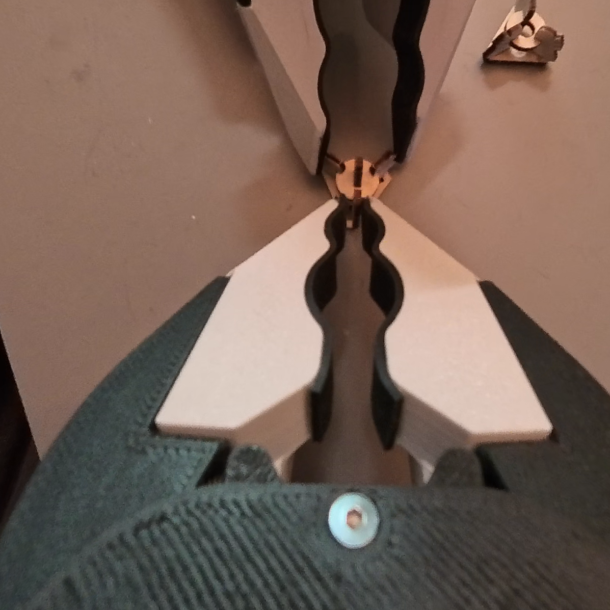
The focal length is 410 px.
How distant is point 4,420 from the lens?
0.248 m

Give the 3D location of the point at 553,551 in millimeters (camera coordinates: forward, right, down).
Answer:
(50, 29, 28)

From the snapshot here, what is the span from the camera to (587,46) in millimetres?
155

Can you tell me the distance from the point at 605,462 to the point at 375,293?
0.214ft

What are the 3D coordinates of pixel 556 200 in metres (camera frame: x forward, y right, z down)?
(0.162, 0.111, -0.047)

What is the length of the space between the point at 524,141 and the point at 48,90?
21.0cm

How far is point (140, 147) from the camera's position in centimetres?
17.8

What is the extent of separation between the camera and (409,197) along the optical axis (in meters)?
0.169

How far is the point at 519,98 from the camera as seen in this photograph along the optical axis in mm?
160

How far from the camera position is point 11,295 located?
18.7 centimetres

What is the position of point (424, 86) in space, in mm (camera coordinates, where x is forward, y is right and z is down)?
(129, 42, -78)

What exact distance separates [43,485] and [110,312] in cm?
12.7

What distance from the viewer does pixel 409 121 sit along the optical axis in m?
0.138

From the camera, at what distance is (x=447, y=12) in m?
0.115

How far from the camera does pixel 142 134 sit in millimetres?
177
